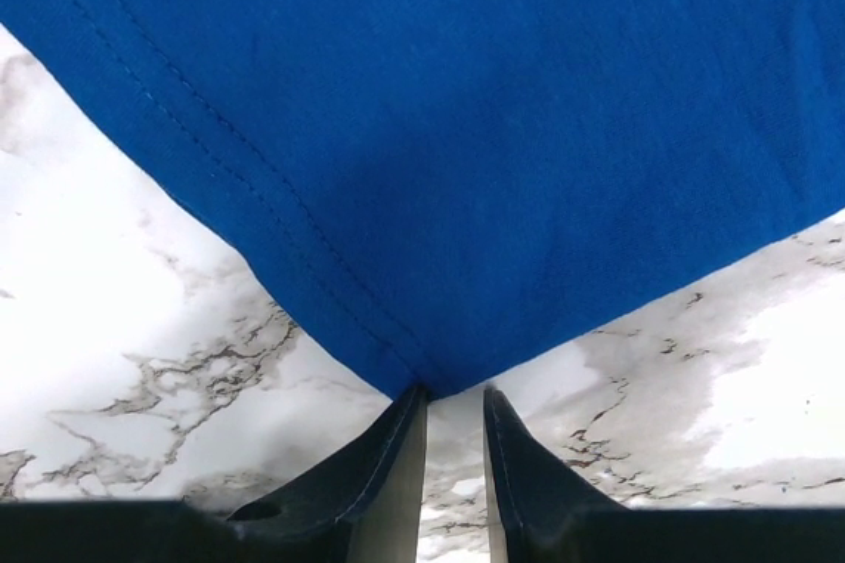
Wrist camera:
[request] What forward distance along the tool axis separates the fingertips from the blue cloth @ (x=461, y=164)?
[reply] Around 1.7 cm to go.
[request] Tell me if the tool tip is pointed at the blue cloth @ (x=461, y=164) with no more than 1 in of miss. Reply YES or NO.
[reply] NO
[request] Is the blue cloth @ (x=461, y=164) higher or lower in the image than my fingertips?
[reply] The blue cloth @ (x=461, y=164) is higher in the image.
